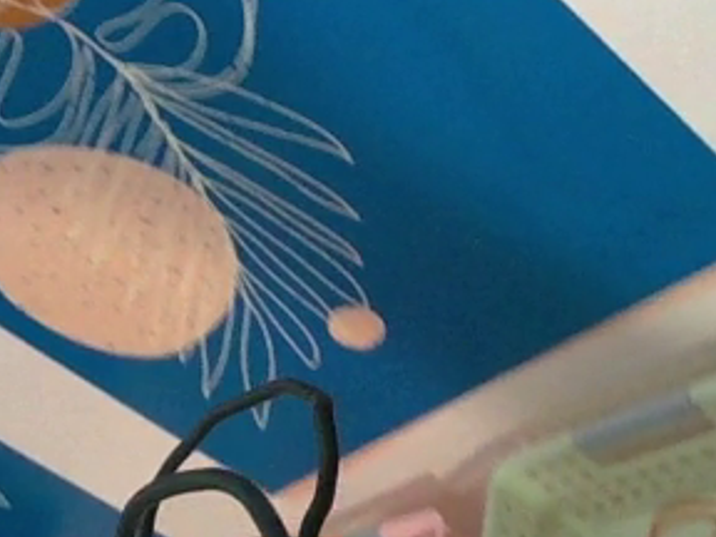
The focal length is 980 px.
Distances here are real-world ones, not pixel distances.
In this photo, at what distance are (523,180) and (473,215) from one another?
0.113 feet

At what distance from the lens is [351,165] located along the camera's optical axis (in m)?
0.507

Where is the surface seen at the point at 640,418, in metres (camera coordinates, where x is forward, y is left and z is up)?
(0.565, -0.159, -0.085)

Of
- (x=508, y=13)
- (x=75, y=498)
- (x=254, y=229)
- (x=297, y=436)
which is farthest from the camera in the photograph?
(x=75, y=498)

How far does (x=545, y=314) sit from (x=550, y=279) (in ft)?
0.091

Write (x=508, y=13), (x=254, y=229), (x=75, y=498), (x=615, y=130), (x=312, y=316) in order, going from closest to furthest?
(x=508, y=13) → (x=615, y=130) → (x=254, y=229) → (x=312, y=316) → (x=75, y=498)

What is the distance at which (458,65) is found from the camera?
1.504ft

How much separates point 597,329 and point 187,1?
293mm

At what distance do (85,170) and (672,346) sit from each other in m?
0.346

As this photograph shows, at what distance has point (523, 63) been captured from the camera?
1.488ft

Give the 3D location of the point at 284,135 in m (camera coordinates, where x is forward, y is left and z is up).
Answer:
(0.499, 0.038, 0.068)

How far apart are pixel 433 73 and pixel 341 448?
12.26 inches

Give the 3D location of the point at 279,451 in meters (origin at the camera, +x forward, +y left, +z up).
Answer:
(0.695, 0.056, -0.129)

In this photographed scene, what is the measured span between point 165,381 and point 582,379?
272mm

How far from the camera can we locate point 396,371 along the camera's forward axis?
0.618 m

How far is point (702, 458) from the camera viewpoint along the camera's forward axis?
575mm

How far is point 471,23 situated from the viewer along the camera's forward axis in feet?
1.451

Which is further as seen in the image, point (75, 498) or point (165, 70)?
point (75, 498)

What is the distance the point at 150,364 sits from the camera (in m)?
0.646

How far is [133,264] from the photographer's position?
22.91 inches

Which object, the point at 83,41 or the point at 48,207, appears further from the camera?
the point at 48,207

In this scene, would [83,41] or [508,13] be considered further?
[83,41]

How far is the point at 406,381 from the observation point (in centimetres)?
62.3
